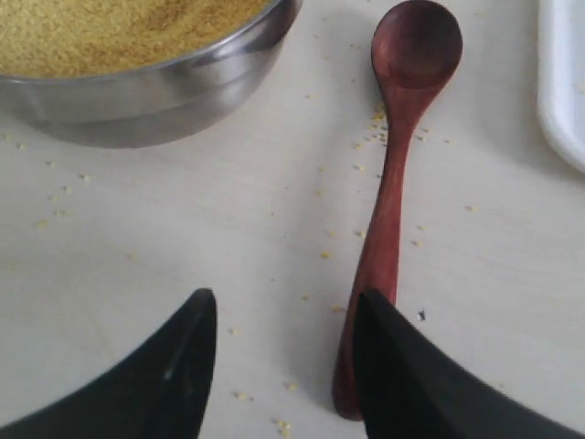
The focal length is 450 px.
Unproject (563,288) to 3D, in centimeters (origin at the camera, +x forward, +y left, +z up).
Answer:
(16.4, -9.8, -3.2)

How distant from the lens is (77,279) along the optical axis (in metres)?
0.162

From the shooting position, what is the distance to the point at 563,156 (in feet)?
0.607

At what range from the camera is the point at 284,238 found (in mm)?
171

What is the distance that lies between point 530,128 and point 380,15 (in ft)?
0.308

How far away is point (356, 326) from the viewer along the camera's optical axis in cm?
11.4

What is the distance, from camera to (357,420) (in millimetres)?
140

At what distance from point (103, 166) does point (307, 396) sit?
11.9 cm

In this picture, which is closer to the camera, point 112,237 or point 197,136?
point 112,237

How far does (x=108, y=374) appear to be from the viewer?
0.250ft

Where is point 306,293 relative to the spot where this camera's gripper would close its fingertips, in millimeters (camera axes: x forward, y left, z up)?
(41, -6, -1)

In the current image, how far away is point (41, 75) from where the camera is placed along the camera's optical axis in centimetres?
14.7

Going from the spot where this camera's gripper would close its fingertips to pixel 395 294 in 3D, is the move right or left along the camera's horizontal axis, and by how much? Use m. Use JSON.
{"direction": "right", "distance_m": 0.038}

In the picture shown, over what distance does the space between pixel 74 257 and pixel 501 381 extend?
0.153m

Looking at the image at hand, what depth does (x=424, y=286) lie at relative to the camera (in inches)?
6.42

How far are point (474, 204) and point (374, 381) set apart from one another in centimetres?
10.6

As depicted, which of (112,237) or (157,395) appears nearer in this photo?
(157,395)

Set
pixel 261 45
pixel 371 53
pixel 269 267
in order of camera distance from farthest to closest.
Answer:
pixel 371 53
pixel 269 267
pixel 261 45

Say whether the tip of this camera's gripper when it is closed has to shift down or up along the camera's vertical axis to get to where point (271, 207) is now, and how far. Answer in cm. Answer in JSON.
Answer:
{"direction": "up", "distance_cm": 2.9}

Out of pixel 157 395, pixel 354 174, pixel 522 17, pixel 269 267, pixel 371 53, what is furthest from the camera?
pixel 522 17

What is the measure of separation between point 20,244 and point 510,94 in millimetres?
215

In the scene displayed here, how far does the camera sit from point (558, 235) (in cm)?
17.4

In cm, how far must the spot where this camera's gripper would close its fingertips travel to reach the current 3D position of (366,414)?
2.9

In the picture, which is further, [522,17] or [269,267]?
[522,17]

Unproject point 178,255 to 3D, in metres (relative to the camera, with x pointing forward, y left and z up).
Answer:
(0.167, 0.041, -0.020)

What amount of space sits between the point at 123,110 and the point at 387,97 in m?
0.116

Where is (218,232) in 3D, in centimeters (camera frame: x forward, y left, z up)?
(17.2, 2.7, -1.2)
